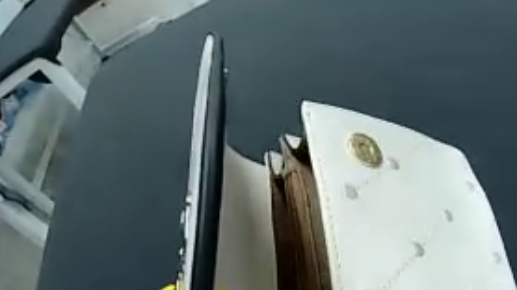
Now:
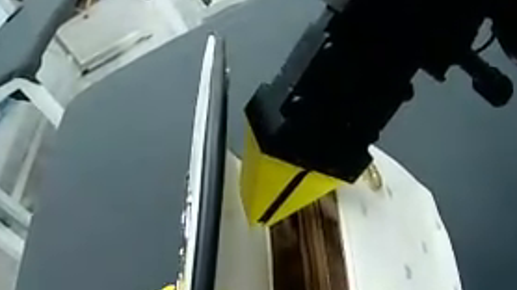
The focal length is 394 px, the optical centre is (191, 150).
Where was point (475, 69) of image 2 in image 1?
moved
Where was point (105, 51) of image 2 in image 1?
[124, 36]
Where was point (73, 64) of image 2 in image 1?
[93, 50]
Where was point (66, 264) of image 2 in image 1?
[97, 238]
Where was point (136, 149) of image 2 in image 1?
[173, 111]
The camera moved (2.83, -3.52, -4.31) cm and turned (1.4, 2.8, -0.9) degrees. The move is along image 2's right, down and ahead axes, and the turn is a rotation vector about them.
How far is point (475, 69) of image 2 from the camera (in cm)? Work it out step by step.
Match in image 1: it moved, so can't triangulate
Depth: about 12.9 cm
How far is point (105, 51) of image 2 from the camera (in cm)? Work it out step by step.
Match in image 1: (124, 36)
Lens distortion: too large to triangulate
Depth: about 312.3 cm
